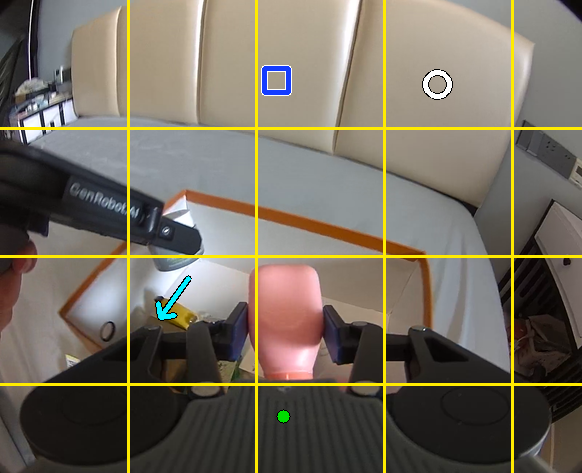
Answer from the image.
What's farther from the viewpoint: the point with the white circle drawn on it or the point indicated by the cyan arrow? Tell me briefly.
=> That would be the point with the white circle drawn on it.
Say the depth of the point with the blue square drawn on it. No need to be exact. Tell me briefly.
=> About 66 centimeters from the camera.
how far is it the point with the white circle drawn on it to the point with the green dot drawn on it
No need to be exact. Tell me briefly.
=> Estimated: 72 centimeters.
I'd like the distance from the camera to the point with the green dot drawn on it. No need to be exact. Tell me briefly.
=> It's 5 centimeters away.
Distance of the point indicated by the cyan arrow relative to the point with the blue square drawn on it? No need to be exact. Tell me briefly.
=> I get 67 centimeters.
